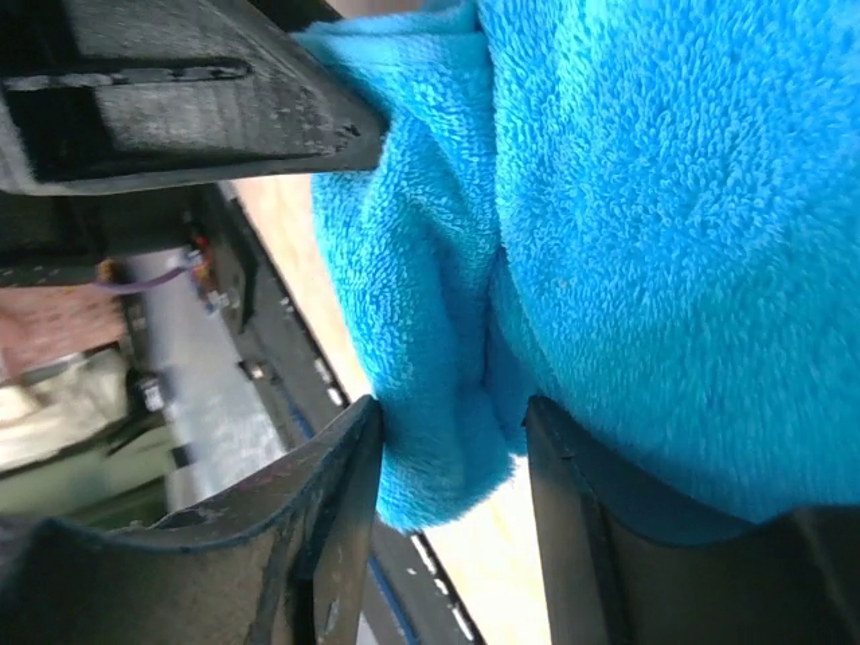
how far r the fingers from the towel at (441, 336)
[inches] Round it.
Answer:
The distance from the fingertips to the towel at (441, 336) is 1 inch.
